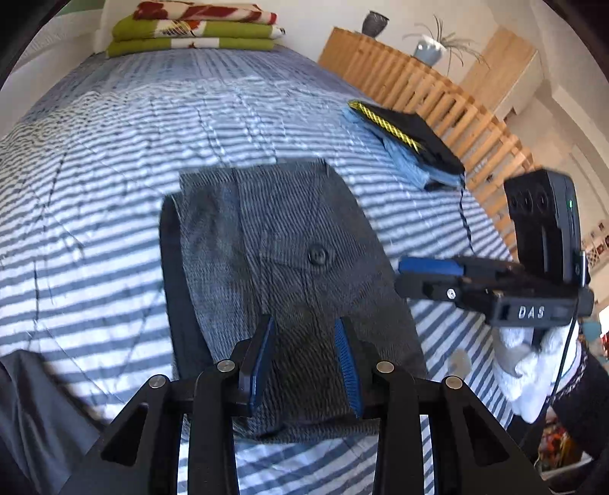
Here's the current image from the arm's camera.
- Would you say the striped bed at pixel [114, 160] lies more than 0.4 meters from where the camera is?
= No.
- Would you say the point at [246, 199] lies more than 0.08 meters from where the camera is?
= Yes.
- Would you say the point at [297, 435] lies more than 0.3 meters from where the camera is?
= No.
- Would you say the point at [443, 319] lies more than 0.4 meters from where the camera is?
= No.
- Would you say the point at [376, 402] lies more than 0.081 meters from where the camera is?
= No.
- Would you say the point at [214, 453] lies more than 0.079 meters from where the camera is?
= No.
